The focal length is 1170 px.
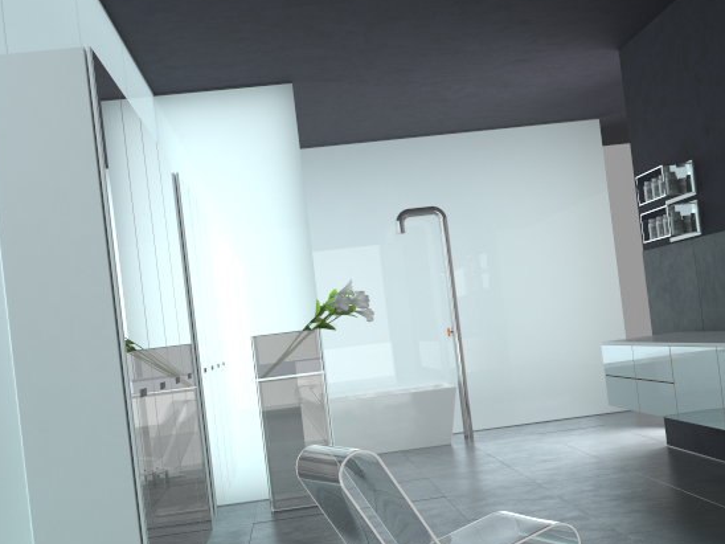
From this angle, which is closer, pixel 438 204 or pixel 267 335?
pixel 267 335

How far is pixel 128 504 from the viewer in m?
4.27

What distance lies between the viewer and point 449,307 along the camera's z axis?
14.0m

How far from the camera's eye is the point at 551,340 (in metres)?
14.8

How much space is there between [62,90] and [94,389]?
3.57 feet

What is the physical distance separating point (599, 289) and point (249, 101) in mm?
5972

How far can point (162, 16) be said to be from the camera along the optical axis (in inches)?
330

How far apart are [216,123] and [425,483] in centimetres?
378

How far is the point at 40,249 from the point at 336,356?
10.4 meters

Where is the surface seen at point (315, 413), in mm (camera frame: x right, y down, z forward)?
(-397, 1204, 9975)

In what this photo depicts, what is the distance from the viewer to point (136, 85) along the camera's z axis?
9.57 meters

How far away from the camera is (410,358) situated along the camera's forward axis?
48.2ft

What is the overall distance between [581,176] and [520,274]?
149 centimetres

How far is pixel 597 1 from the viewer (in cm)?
924

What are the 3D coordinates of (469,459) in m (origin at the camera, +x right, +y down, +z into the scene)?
(1.08, 1.90, 11.79)

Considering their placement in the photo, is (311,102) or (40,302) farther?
(311,102)

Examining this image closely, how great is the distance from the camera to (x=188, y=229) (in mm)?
7884

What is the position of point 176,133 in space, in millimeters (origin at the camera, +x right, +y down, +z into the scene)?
(-1687, -1262, 10836)

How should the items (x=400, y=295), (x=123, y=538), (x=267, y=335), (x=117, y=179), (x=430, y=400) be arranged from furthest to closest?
(x=400, y=295)
(x=430, y=400)
(x=267, y=335)
(x=117, y=179)
(x=123, y=538)

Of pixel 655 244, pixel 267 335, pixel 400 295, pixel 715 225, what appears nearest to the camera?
pixel 715 225

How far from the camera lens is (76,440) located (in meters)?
4.27

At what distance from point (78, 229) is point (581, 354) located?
11244 millimetres

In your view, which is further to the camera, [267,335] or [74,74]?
[267,335]
